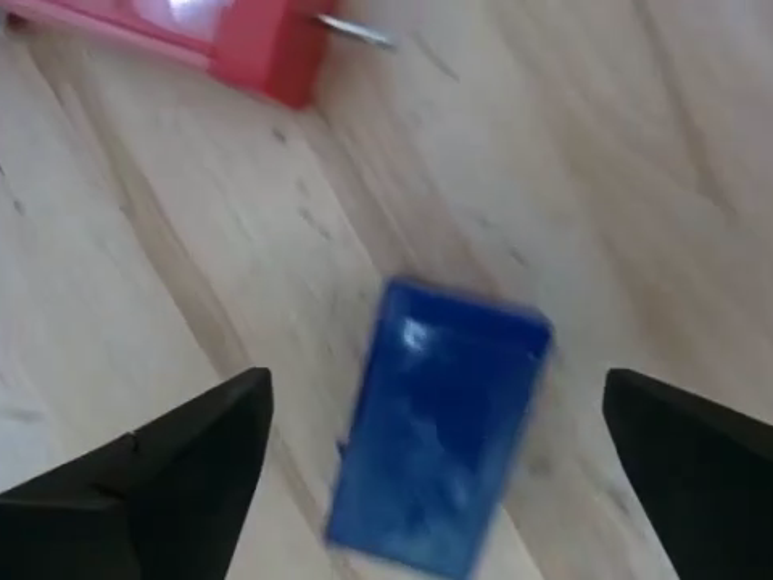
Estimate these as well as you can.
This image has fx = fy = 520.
Prompt: The small blue block at (437, 427) is how far from the camera (cm)?
Response: The camera is 11.1 cm from the small blue block at (437, 427).

Prompt: If I want the fingers aimed exactly at the small blue block at (437, 427), how do I shift them without going forward (cm)?
Response: 0.0 cm right and 0.9 cm down, roughly.

